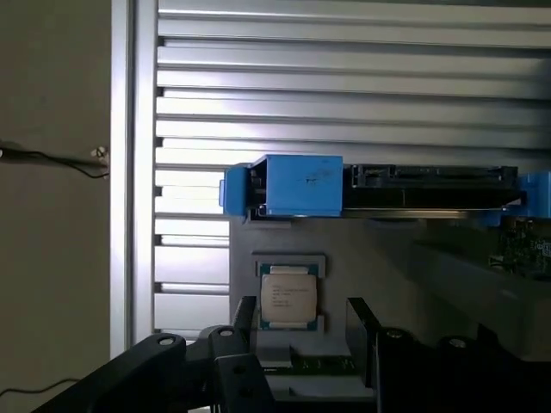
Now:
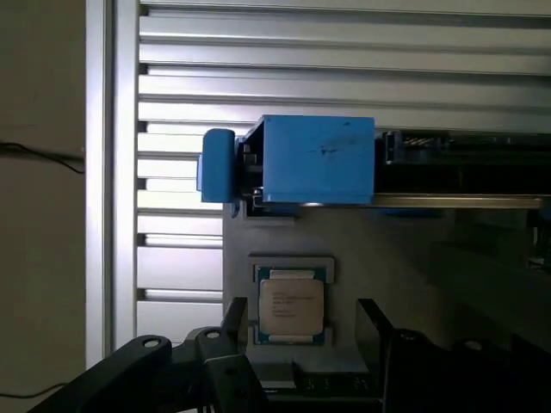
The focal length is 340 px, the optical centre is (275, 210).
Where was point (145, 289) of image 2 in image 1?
[162, 283]
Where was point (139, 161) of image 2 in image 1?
[157, 171]
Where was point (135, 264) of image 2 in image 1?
[153, 261]
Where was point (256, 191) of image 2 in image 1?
[261, 206]
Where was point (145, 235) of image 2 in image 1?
[161, 236]
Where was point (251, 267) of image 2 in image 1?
[254, 263]
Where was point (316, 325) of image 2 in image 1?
[310, 313]
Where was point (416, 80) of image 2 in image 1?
[396, 101]
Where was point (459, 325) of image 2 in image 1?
[434, 314]
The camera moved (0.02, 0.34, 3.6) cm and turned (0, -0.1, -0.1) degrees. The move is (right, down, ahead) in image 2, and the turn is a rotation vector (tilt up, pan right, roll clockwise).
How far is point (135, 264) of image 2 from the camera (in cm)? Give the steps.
In image 1: (153, 261)
Lens distortion: small
With the camera's turn undone = (153, 261) rotated by (0, 0.1, 0.1) degrees = (154, 261)
Disparity in x = 154 - 135 = 19 px
Pixels from centre = 154 - 275 = -121 px
Depth = (focal length · move right - pixels from centre · move ahead) / disparity = (340 · 0.02 - (-121) · 3.6) / 19 = (6.8 - (-435.6)) / 19 = 442.4 / 19 = 23.3 cm
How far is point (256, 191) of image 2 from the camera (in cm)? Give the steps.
In image 1: (261, 206)
Lens distortion: small
With the camera's turn undone = (261, 206) rotated by (0, 0.1, 0.1) degrees = (262, 206)
Disparity in y = 206 - 191 = 15 px
Pixels from centre = 206 - 210 = -4 px
Depth = (focal length · move down - pixels from centre · move ahead) / disparity = (340 · 0.34 - (-4) · 3.6) / 15 = (115.6 - (-14.4)) / 15 = 130 / 15 = 8.7 cm
